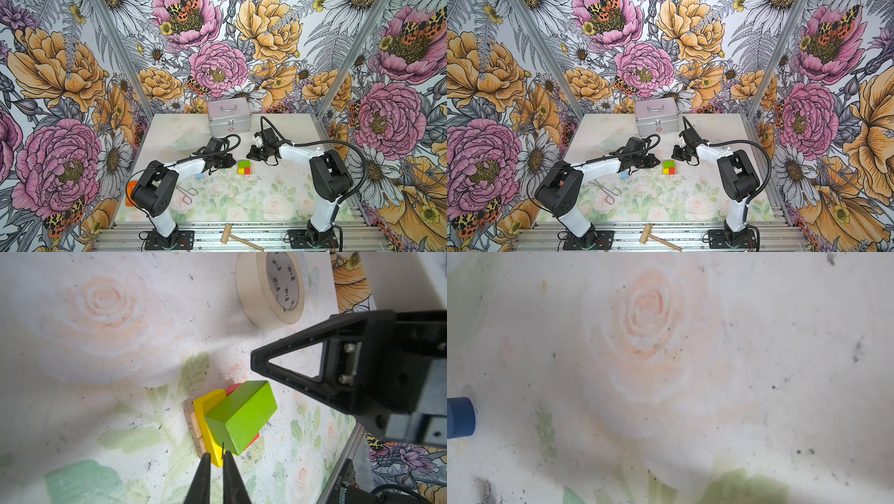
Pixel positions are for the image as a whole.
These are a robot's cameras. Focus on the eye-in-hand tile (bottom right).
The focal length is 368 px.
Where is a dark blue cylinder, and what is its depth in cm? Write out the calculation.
Pixel: (456, 418)
Edge pixels: (455, 397), (458, 437)
Span in pixels = √((458 - 455)² + (437 - 397)²) = 40 px
Physical span ≈ 3.0 cm
Distance from the camera = focal length × physical span / span in pixels = 368 × 3.0 / 40 = 27.6 cm
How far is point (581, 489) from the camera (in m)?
0.217
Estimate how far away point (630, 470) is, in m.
0.190
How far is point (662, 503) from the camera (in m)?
0.178
